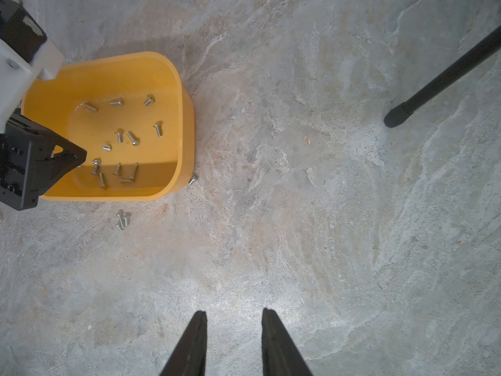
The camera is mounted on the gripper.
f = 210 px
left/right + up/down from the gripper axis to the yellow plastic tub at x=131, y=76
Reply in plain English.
Go 5.7 inches left and 3.9 inches up.

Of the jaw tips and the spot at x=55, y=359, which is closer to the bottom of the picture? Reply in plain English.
The spot at x=55, y=359 is closer to the bottom edge than the jaw tips.

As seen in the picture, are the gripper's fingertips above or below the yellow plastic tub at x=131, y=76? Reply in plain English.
The gripper's fingertips appear below the yellow plastic tub at x=131, y=76 in the picture.

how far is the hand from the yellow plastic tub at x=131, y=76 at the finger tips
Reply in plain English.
It measures 12.5 inches.

